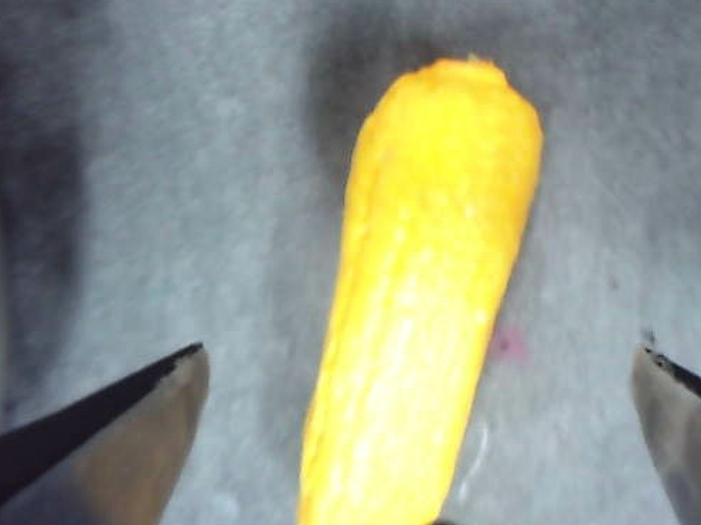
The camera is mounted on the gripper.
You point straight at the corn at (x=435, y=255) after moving 0.000 m left and 0.020 m up.
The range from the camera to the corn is 0.134 m.
